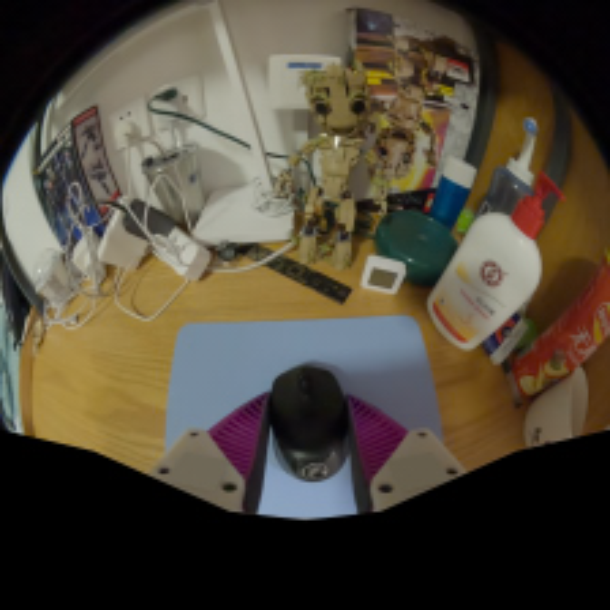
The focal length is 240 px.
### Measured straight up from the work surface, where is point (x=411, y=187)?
2.1 inches.

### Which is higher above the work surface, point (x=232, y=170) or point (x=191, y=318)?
Point (x=232, y=170).

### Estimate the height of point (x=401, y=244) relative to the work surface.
1.4 inches.

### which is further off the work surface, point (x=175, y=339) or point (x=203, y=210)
Point (x=203, y=210).

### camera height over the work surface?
8.5 inches.

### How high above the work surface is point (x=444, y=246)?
1.4 inches.

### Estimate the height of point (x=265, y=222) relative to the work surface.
0.7 inches.

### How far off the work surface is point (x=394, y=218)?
1.4 inches.

